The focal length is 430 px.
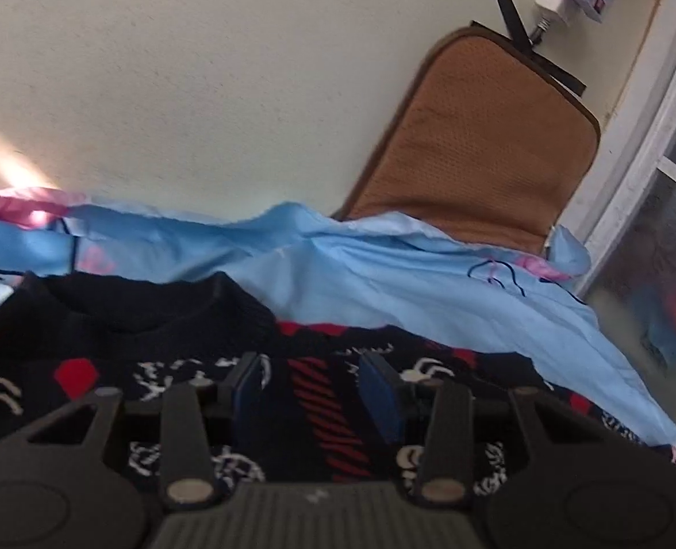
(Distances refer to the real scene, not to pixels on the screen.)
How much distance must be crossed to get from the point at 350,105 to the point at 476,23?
0.150 metres

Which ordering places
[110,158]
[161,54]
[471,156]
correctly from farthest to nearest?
[471,156] → [110,158] → [161,54]

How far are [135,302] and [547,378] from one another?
1.095 feet

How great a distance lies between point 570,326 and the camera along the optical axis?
1.405ft

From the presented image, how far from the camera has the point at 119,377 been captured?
18.3cm

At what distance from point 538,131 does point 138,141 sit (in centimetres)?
41.2

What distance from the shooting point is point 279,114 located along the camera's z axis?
323mm

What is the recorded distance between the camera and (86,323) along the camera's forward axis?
7.64 inches

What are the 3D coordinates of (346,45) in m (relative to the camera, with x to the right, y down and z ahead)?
(0.009, -0.182, 0.307)

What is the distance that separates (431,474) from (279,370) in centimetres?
17.4

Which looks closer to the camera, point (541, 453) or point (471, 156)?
point (541, 453)

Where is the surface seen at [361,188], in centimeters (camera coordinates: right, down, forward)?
(2.2, -8.0, 39.6)

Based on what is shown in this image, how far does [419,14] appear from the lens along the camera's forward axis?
0.310 m

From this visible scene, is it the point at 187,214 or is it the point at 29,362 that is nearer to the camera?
the point at 29,362

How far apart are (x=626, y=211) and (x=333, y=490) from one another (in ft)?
2.172

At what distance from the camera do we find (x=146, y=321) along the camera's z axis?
0.727 ft

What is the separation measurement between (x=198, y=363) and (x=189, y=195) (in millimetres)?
174

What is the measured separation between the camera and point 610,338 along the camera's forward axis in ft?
1.936

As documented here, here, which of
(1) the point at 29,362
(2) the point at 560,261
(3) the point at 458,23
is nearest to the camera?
(1) the point at 29,362

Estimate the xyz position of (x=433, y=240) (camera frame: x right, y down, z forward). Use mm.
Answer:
(92, -32, 408)

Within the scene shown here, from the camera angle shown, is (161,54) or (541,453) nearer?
(541,453)

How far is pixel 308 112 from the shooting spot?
333 mm

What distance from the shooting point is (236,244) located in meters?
0.339
